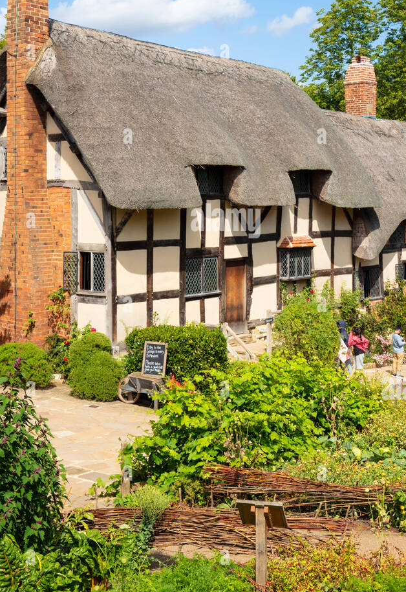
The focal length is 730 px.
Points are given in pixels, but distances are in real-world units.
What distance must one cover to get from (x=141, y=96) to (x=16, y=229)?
3829 mm

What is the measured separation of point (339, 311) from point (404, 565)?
1376cm

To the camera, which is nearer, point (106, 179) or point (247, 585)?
point (247, 585)

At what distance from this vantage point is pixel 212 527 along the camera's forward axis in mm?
6874

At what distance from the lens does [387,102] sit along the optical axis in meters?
34.5

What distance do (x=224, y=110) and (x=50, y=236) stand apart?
533cm

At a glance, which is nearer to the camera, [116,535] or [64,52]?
[116,535]

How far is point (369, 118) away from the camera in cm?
2409

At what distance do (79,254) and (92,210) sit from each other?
101 centimetres

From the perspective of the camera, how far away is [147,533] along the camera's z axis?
21.9 ft

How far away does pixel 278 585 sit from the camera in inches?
231

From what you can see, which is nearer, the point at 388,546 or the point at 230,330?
the point at 388,546

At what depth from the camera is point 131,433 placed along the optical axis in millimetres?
11274

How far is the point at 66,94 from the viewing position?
14174 mm

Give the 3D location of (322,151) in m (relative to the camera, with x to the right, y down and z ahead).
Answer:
(3.08, -3.71, 18.60)

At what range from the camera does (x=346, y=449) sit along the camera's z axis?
857 centimetres

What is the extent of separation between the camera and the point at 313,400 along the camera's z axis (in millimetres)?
9324

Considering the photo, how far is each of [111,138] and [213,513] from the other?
29.1 ft

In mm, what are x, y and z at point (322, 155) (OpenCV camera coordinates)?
(3074, -3603, 18477)

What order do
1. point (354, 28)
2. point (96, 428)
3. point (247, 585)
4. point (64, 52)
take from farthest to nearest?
point (354, 28), point (64, 52), point (96, 428), point (247, 585)

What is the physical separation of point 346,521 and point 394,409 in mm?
3464

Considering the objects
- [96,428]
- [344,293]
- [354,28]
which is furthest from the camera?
[354,28]

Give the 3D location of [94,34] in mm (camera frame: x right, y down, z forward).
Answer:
(-2406, -5785, 15978)
